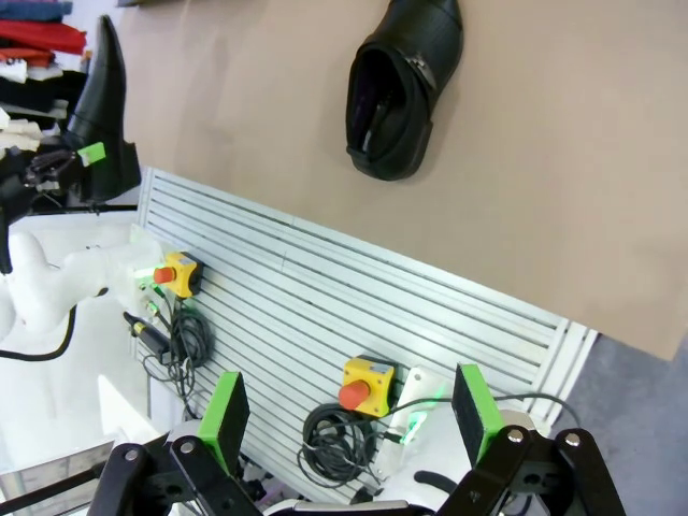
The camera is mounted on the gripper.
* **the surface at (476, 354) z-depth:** 55.4 cm
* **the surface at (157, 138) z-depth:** 67.2 cm
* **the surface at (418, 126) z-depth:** 36.8 cm
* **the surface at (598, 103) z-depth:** 32.0 cm
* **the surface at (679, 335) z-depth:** 30.0 cm
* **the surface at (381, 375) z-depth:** 58.1 cm
